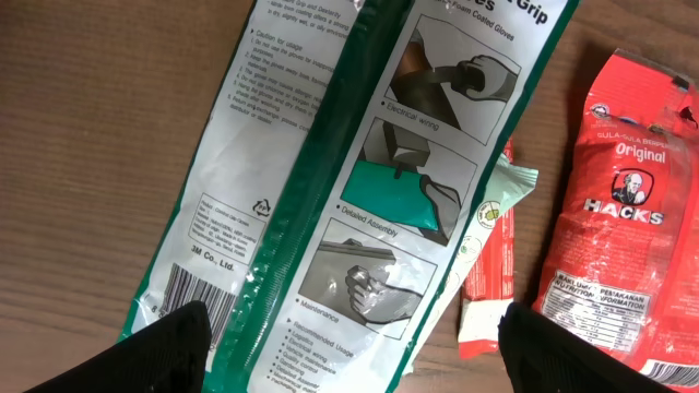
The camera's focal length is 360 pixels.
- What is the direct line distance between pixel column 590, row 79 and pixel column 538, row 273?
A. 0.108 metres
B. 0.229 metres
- A. 0.108 metres
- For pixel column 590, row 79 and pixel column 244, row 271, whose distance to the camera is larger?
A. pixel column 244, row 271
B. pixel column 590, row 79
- B. pixel column 590, row 79
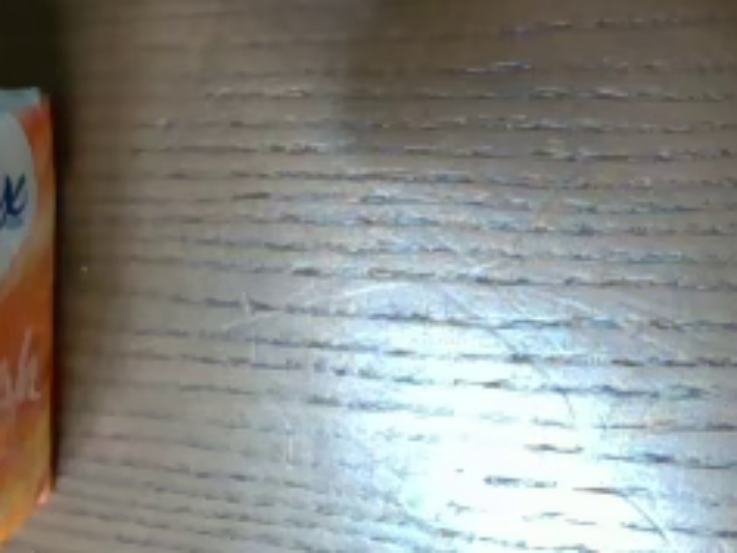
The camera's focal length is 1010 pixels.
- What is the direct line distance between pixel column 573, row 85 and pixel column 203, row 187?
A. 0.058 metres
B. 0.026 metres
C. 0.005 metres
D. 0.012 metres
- A. 0.058 metres
